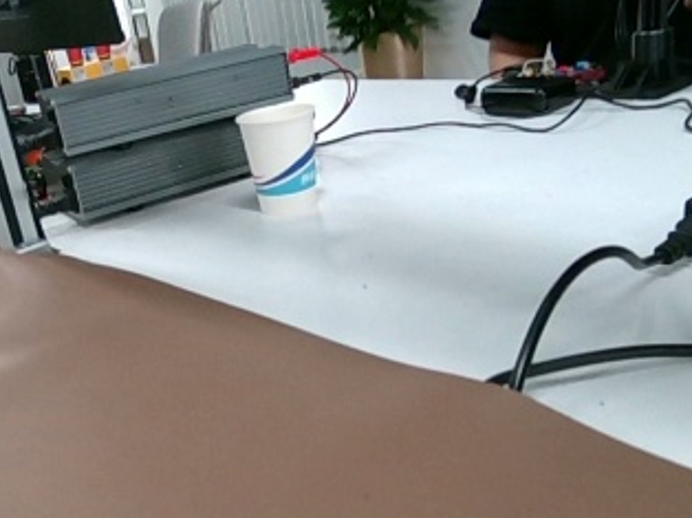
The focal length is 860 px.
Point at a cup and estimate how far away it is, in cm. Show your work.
Location: (278, 133)
Endpoints: (275, 107), (279, 215)
Size in the image = sqrt((279 - 275)^2 + (215 - 107)^2) = 108 px
Real size: about 9.1 cm
Depth = focal length * real size / size in the image = 860 * 9.1 / 108 = 72.5 cm
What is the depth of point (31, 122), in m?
0.829
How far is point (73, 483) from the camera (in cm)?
38.4
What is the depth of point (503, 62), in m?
1.271
